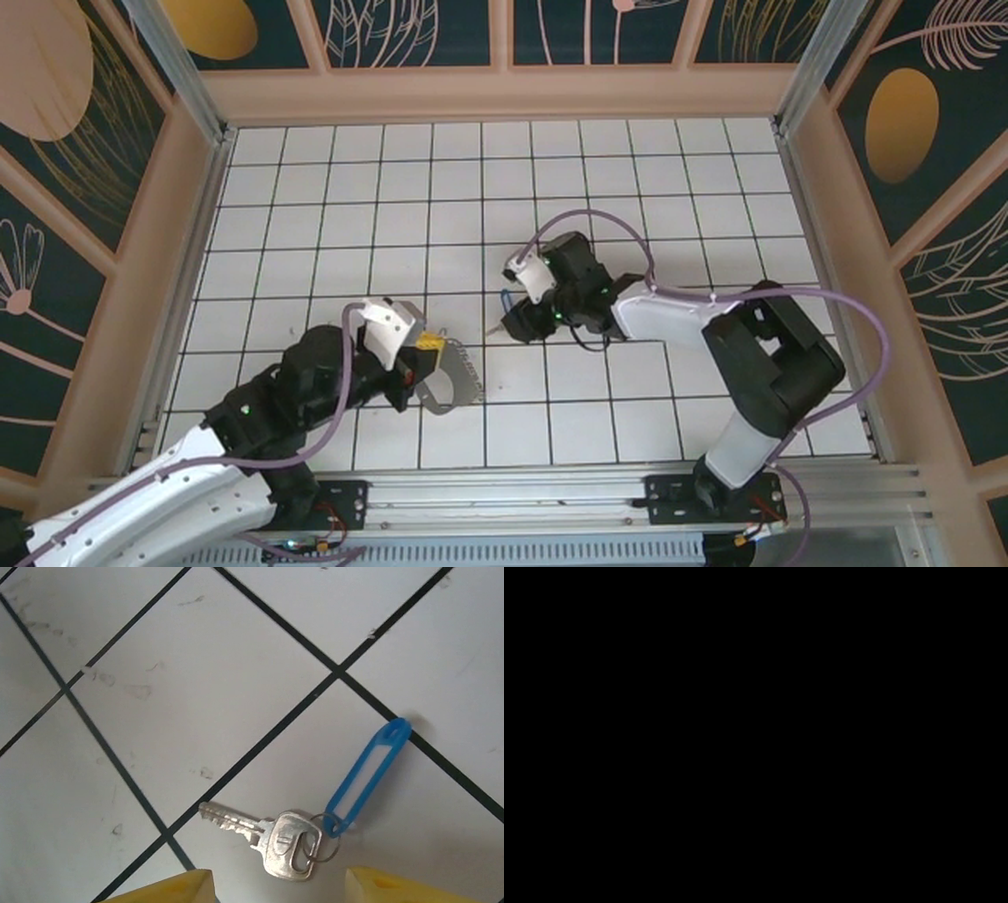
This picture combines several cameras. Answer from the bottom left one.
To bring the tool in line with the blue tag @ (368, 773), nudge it right.
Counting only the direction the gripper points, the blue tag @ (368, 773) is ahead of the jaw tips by 0.048 m.
